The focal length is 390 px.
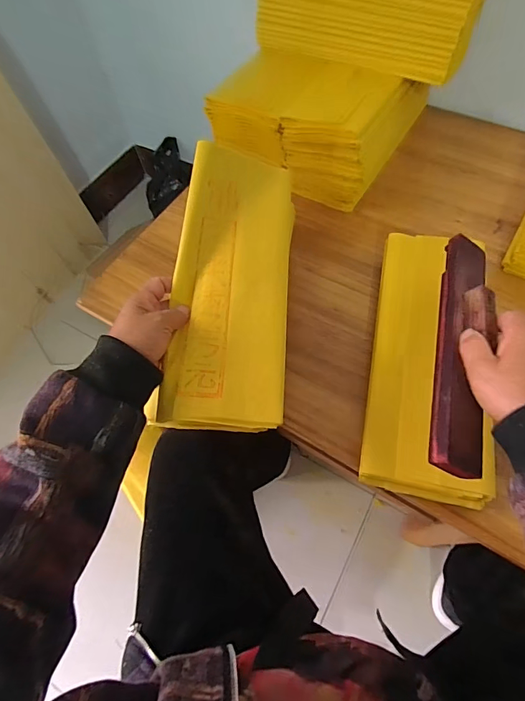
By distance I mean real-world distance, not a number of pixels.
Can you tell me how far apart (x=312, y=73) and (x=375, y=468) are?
570mm

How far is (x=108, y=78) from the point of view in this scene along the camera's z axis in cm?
113.3

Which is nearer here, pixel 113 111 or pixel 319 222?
pixel 319 222

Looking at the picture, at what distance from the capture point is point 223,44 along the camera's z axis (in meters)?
1.27

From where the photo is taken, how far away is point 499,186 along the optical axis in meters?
0.61

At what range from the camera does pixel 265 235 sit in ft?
1.40

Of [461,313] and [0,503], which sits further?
[461,313]

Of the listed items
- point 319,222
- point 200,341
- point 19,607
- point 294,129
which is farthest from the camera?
point 319,222

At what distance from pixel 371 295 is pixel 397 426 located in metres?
0.20

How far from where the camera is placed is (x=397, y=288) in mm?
491

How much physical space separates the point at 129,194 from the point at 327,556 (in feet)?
3.98

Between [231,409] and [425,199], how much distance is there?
48.7 cm

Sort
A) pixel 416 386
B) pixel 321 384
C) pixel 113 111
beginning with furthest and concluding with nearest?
pixel 113 111 > pixel 321 384 > pixel 416 386

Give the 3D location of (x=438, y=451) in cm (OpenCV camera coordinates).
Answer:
(14.7, 8.4, 32.8)

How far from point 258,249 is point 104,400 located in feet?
0.72

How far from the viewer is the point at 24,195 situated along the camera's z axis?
3.189ft

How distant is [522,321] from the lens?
1.082 feet

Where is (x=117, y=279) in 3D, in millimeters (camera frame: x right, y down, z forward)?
(-219, -108, 591)

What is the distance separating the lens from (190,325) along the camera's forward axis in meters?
0.39

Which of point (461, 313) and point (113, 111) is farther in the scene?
point (113, 111)

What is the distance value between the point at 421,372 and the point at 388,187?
1.158 feet

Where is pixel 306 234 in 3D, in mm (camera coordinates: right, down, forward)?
(68, -182, 608)

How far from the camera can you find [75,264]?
1.16 meters
